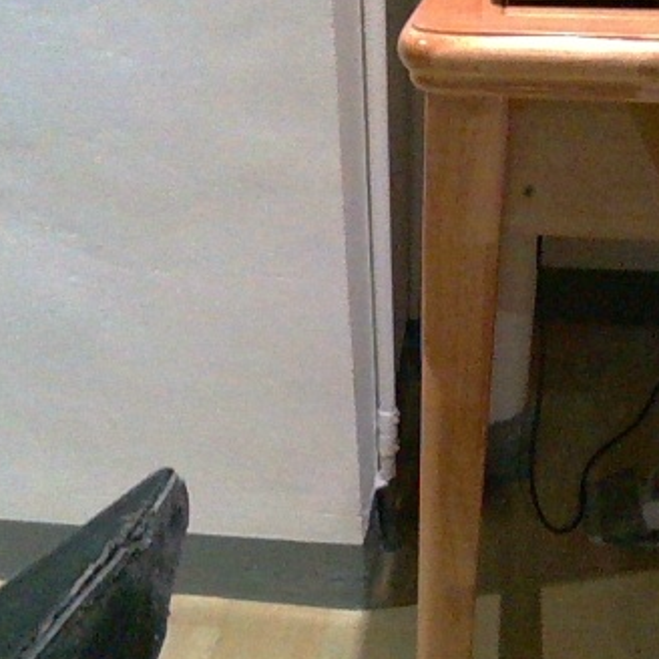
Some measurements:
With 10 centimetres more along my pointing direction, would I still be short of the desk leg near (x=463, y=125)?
Yes
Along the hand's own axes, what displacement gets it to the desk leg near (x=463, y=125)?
Right 0.5 centimetres, down 2.8 centimetres, forward 28.1 centimetres
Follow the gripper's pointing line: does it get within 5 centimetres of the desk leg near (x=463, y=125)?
Yes
